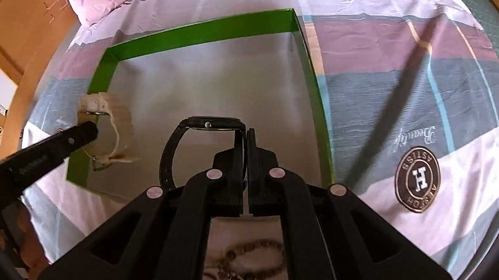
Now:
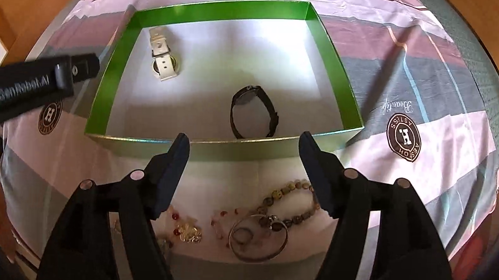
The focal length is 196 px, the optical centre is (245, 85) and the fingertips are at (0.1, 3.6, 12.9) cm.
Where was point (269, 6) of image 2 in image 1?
[250, 20]
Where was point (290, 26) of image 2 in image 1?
[278, 40]
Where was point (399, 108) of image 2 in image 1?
[418, 138]
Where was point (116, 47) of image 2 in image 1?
[93, 85]
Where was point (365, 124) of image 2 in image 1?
[365, 172]
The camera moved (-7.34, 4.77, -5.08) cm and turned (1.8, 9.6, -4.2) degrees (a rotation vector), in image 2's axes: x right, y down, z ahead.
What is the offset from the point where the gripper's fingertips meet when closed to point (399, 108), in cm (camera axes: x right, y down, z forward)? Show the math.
In image 1: (418, 138)
Lens distortion: too large to triangulate
Estimated depth ~ 24.1 cm
Right of the camera ~ 24.7 cm
Down from the camera ~ 3.7 cm
Offset = (right, down, depth) - fingertips = (24.7, 3.7, 24.1) - (0.1, 3.6, 12.9) = (24.6, 0.1, 11.2) cm
Between the fingers? no
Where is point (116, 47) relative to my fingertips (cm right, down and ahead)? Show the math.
In image 1: (93, 85)
Lens distortion: too large to triangulate
Estimated depth ~ 20.9 cm
Right of the camera ~ -16.6 cm
Down from the camera ~ -4.9 cm
Offset = (right, down, depth) - fingertips = (-16.6, -4.9, 20.9) - (0.1, 3.6, 12.9) = (-16.7, -8.5, 8.0) cm
Between the fingers? no
